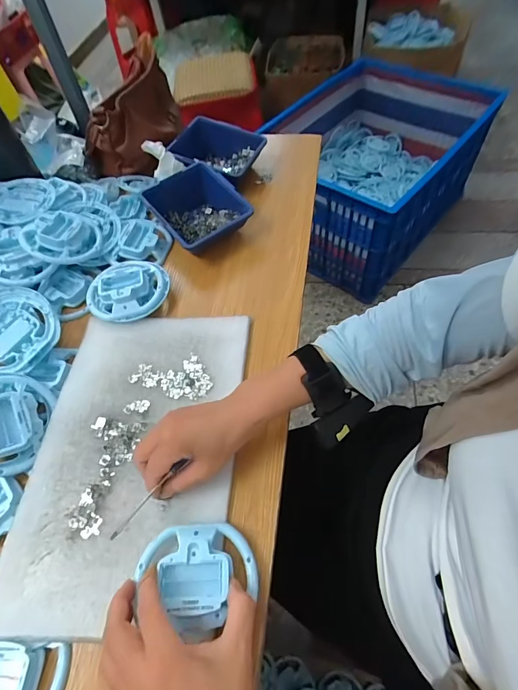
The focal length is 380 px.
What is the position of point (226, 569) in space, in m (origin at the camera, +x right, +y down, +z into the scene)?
(-0.027, 0.189, 0.320)

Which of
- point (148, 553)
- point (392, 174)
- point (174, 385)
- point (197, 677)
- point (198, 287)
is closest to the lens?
point (197, 677)

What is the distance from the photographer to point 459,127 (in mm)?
1376

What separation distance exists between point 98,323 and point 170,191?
23.9 centimetres

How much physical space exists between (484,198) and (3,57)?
205.2cm

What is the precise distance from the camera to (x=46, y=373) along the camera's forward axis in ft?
1.53

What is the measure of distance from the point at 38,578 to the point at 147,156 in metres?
0.60

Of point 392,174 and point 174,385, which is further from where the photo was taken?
point 392,174

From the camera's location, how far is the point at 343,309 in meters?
1.37

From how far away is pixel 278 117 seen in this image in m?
1.28

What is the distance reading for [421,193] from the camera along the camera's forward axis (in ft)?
3.65

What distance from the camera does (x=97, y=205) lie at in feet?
1.88

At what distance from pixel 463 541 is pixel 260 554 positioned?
17.3cm

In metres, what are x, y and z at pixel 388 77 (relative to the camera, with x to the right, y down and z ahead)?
(0.476, -0.982, 1.375)

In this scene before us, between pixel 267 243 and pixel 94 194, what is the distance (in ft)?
0.99

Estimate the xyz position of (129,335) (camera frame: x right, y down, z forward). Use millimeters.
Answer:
(-166, -12, 488)

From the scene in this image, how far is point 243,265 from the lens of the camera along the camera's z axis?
557mm

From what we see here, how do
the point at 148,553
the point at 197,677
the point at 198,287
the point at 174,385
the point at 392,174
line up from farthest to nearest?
the point at 392,174 > the point at 198,287 > the point at 174,385 > the point at 148,553 > the point at 197,677

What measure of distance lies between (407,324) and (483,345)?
0.237 feet

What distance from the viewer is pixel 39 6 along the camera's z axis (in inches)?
22.72

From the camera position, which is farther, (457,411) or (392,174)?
(392,174)

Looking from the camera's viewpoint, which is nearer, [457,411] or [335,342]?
[457,411]

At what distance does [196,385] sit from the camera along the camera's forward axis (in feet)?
1.45
